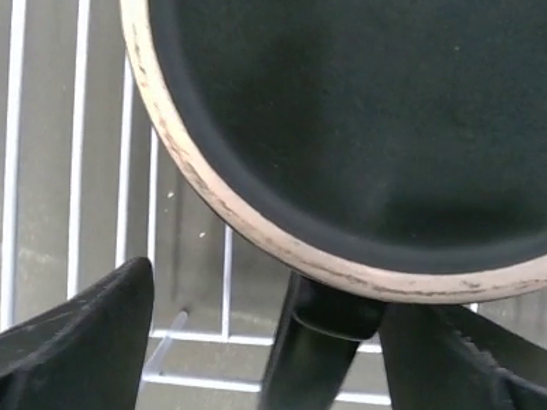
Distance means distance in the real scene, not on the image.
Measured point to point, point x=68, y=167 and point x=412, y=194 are 0.18 m apart.
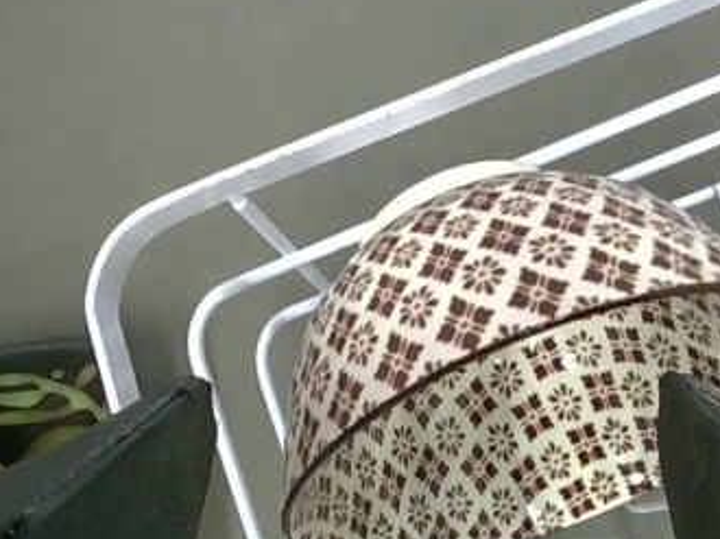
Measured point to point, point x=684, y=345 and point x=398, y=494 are 0.08 m apart.
